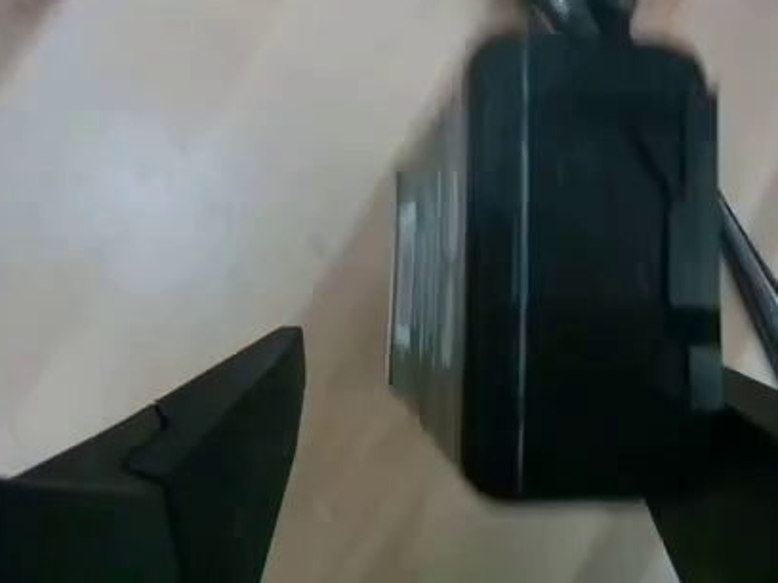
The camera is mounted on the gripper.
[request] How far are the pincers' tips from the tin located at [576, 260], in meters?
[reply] 0.046 m away.
